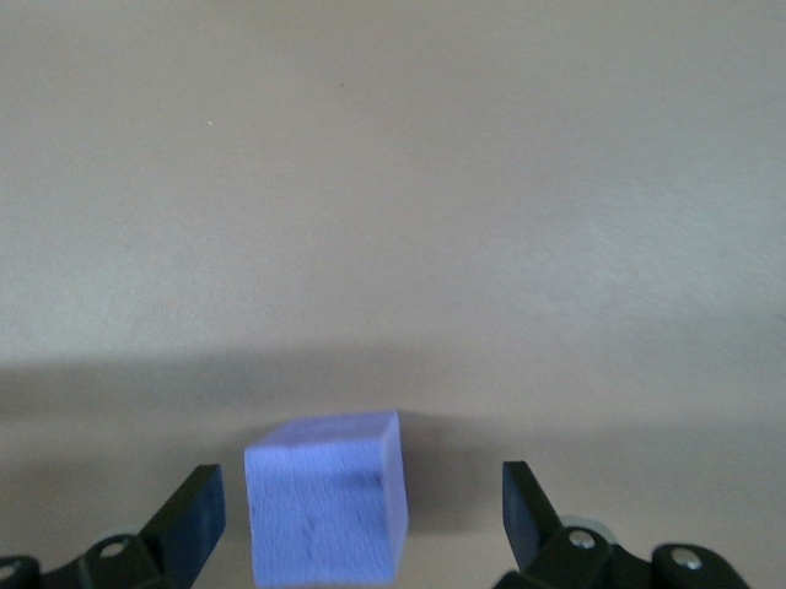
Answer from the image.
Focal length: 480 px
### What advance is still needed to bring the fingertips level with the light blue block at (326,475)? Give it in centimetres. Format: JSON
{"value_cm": 2}

